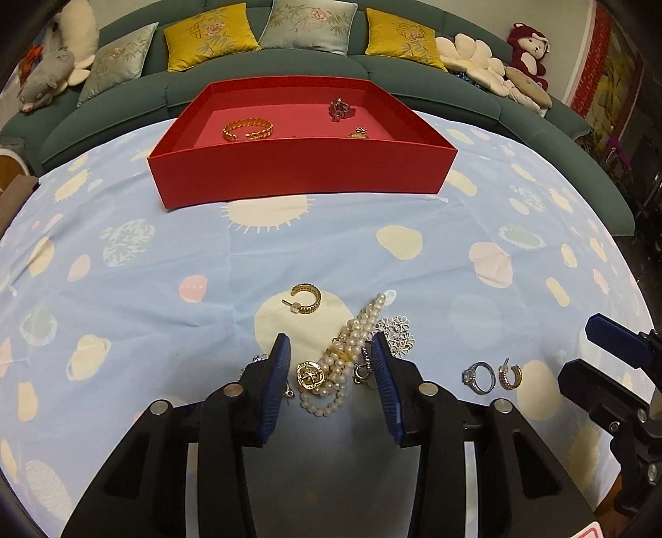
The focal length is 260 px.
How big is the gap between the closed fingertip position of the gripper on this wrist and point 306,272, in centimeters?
4.6

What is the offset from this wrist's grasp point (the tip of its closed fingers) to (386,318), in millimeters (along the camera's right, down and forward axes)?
(30, -12, 9)

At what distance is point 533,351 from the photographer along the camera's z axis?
0.134m

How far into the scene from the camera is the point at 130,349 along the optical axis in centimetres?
10.8

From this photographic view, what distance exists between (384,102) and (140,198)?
0.308 m

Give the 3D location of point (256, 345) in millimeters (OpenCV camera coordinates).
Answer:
(-38, 34, 123)

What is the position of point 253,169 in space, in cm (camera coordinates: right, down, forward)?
(-5.5, -7.6, 16.2)

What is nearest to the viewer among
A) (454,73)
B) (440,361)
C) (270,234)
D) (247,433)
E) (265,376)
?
(247,433)

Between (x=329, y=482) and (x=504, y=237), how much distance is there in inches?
9.17

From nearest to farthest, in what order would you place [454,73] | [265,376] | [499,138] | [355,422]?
[265,376] < [355,422] < [499,138] < [454,73]

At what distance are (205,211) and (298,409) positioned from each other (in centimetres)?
15.2

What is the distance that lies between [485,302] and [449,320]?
0.118ft

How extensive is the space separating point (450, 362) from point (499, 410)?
67 mm

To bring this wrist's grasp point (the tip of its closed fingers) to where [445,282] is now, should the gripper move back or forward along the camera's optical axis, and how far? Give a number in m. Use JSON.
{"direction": "forward", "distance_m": 0.028}

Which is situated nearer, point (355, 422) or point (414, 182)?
point (355, 422)

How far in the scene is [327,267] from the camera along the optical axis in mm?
154

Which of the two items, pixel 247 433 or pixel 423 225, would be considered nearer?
pixel 247 433

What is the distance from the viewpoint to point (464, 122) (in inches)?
33.60

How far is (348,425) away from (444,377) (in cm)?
5.8

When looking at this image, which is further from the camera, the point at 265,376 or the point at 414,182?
the point at 414,182

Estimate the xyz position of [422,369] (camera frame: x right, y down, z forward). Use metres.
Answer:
(0.048, 0.048, 0.125)

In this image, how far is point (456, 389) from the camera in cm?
11.9

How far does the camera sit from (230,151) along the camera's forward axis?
5.71 inches

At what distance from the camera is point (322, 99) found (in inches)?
12.46

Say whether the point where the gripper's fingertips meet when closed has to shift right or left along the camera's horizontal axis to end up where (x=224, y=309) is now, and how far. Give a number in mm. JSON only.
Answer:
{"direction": "left", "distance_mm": 59}

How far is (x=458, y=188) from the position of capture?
0.752 feet

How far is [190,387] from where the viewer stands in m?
0.105
